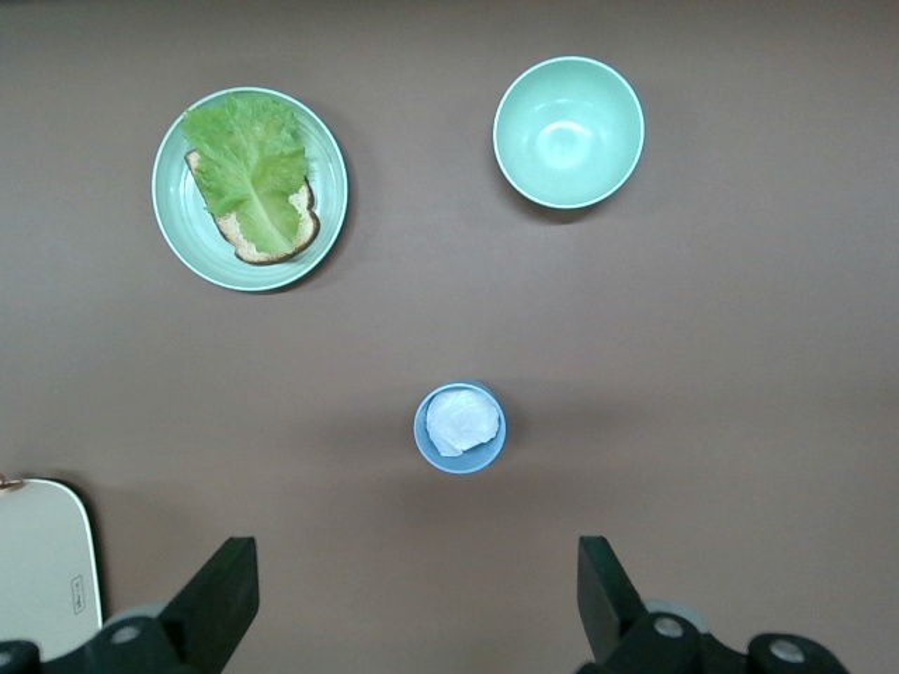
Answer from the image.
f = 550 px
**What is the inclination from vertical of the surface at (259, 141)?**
80°

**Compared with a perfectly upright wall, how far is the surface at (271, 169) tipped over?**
68°

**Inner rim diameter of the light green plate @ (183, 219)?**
18.6 cm

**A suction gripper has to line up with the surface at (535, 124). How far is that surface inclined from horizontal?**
19°

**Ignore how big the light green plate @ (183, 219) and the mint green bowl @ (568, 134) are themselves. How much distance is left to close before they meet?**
14.7 cm

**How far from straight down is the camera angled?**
5°

